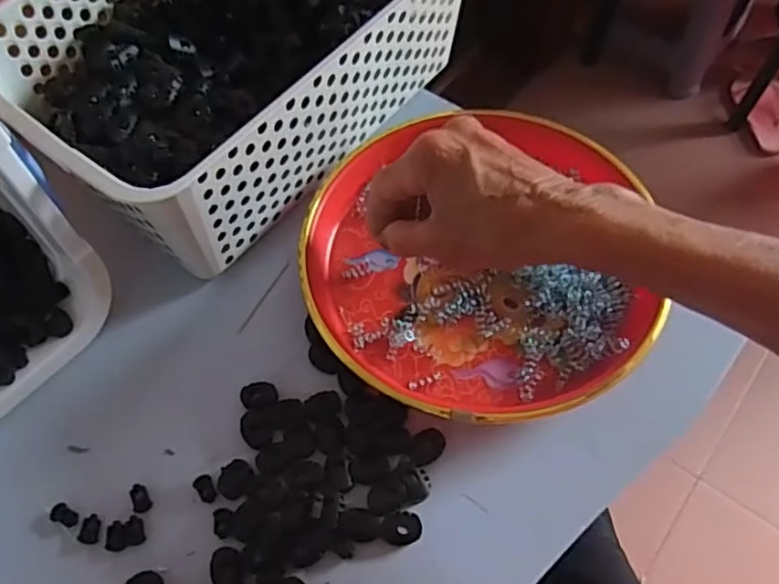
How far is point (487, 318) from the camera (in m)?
0.382
